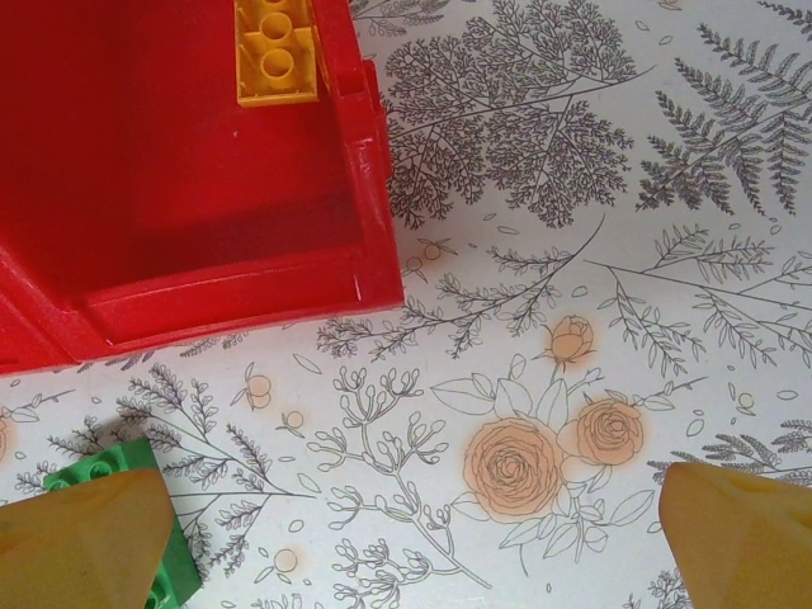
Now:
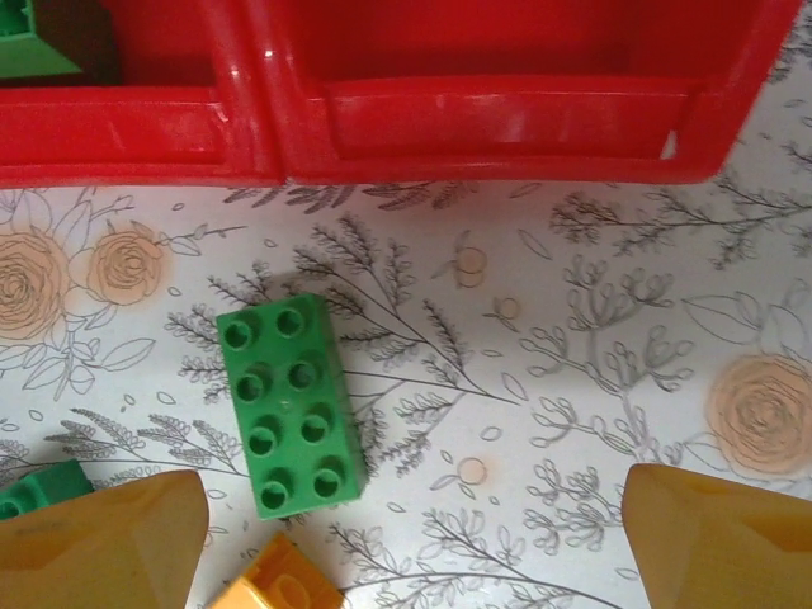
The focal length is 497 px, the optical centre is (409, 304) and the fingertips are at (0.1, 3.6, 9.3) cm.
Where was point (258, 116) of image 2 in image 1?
[32, 328]
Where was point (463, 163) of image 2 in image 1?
[210, 328]
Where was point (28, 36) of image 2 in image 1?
out of view
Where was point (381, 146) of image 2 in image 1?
[142, 329]
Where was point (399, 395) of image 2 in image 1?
[217, 507]
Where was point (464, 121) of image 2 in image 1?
[199, 300]
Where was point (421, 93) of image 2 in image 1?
[157, 290]
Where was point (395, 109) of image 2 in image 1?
[141, 304]
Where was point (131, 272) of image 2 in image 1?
out of view
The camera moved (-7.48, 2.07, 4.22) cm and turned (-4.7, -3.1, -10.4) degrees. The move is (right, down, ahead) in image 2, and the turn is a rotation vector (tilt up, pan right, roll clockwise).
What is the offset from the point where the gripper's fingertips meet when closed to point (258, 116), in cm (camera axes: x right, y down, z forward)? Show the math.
Same point in image 1: (32, 328)
Lens distortion: small
Corrected for the turn = (32, 328) rotated by (4.7, 3.1, 10.4) degrees = (76, 223)
Shift in x = 76 - 258 = -182 px
Pixels from centre = 76 - 409 = -333 px
Depth = (focal length × move right - pixels from centre × move ahead) / shift = (497 × (-7.48) - (-333) × 4.22) / (-182) = (-3717.56 - (-1405.26)) / (-182) = -2312.3 / (-182) = 12.7 cm
Right of the camera = (x - centre x) × depth / focal length = (258 - 409) × 12.7 / 497 = -3.9 cm
Down from the camera = (y - centre y) × depth / focal length = (116 - 304) × 12.7 / 497 = -4.8 cm
From the fingertips = (right, down, depth) - fingertips = (-3.9, -4.8, 12.7) - (0.1, 3.6, 9.3) = (-4.0, -8.4, 3.4) cm
Between the fingers? no
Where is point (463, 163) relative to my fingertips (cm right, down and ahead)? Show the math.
Same point in image 1: (210, 328)
Lens distortion: small
Corrected for the turn = (210, 328) rotated by (4.7, 3.1, 10.4) degrees = (243, 254)
Shift in x = 243 - 463 = -220 px
Pixels from centre = 243 - 409 = -166 px
Depth = (focal length × move right - pixels from centre × move ahead) / shift = (497 × (-7.48) - (-166) × 4.22) / (-220) = (-3717.56 - (-700.52)) / (-220) = -3017.04 / (-220) = 13.7 cm
Right of the camera = (x - centre x) × depth / focal length = (463 - 409) × 13.7 / 497 = 1.5 cm
Down from the camera = (y - centre y) × depth / focal length = (163 - 304) × 13.7 / 497 = -3.9 cm
From the fingertips = (right, down, depth) - fingertips = (1.5, -3.9, 13.7) - (0.1, 3.6, 9.3) = (1.4, -7.5, 4.4) cm
Between the fingers? no
